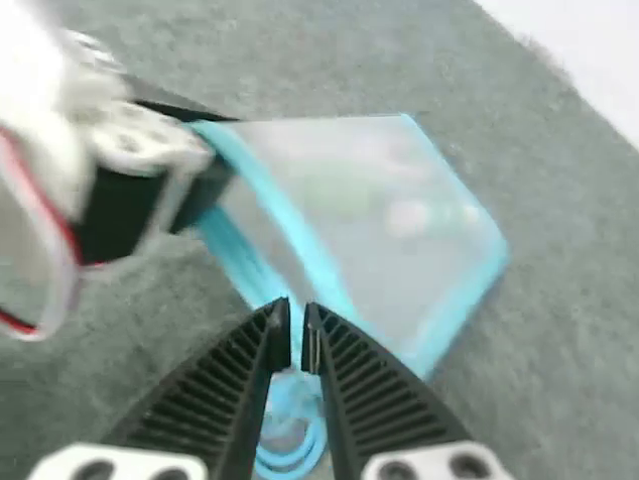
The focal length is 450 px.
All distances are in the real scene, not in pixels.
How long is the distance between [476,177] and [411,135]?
0.193ft

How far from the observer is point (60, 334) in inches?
9.84

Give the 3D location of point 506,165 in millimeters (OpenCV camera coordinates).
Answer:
(147, -58, 355)

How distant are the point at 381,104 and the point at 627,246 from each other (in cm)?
22.1

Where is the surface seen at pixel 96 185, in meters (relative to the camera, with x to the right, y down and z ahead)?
(-0.058, -0.014, 0.120)

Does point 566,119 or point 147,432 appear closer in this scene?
point 147,432

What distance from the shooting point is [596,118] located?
1.291 feet

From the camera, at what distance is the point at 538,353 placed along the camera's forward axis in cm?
30.0

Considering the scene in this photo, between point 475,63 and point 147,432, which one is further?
point 475,63

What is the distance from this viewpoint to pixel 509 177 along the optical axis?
0.351 m

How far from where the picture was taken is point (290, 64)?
348 millimetres

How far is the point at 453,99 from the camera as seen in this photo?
371 mm

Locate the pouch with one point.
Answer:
[371, 221]

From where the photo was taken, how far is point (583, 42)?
388mm

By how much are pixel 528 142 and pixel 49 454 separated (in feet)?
1.259

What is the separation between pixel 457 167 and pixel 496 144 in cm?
4.6

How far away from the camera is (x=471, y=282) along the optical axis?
0.302 metres

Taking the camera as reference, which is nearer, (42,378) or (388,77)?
(42,378)
